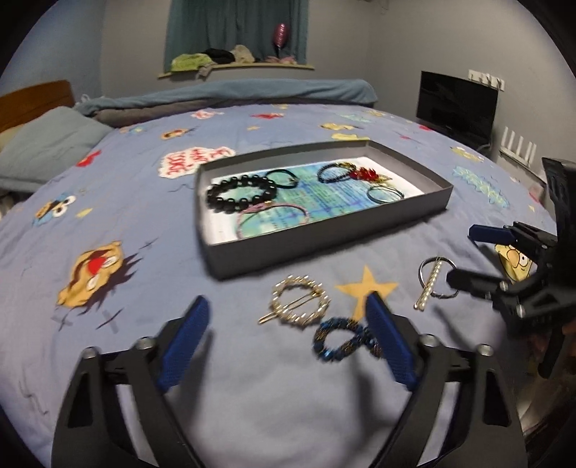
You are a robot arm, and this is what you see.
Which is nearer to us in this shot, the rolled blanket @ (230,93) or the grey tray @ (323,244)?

Checking the rolled blanket @ (230,93) against the grey tray @ (323,244), the one with less depth is the grey tray.

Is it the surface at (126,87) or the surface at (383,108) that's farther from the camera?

Between the surface at (126,87) and the surface at (383,108), the one lying at greater depth is the surface at (383,108).

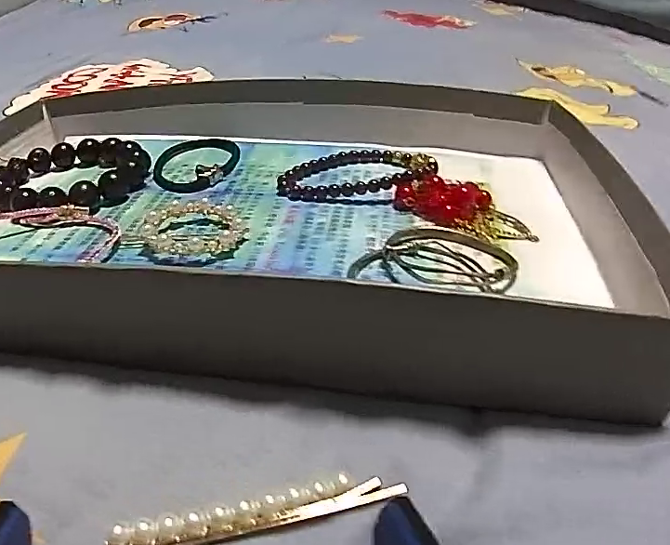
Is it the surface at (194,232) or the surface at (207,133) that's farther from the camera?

Between the surface at (194,232) and the surface at (207,133), the one lying at greater depth is the surface at (207,133).

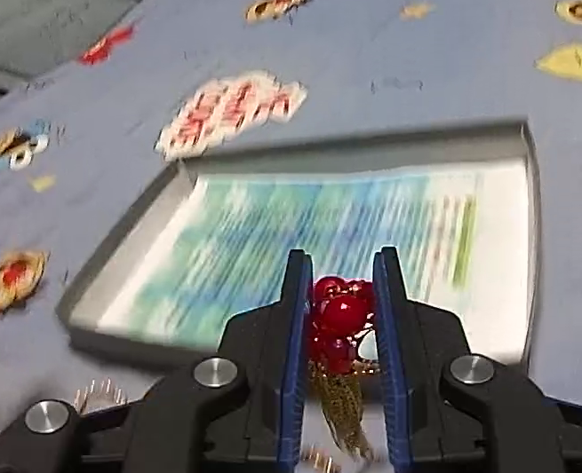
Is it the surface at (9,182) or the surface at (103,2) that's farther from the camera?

Between the surface at (9,182) and the surface at (103,2), the one lying at greater depth is the surface at (103,2).

